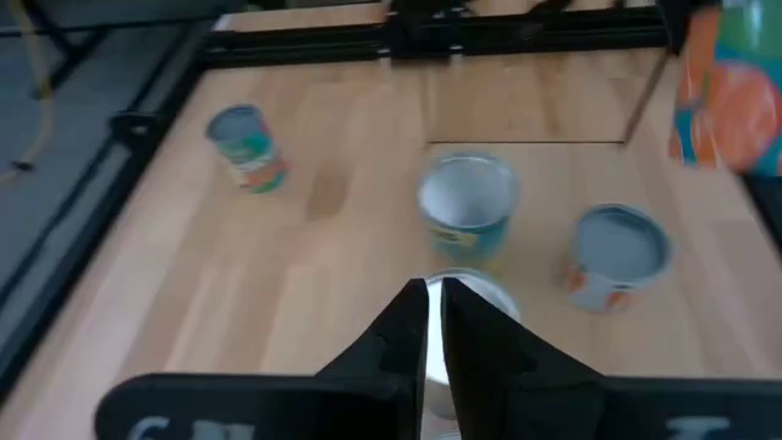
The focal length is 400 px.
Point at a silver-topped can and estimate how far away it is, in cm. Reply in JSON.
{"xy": [237, 128], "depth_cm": 44.3}
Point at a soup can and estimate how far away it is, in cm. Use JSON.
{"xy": [620, 252], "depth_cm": 27.9}
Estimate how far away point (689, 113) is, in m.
0.163
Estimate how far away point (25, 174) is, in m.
2.061
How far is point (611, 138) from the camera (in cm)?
47.1
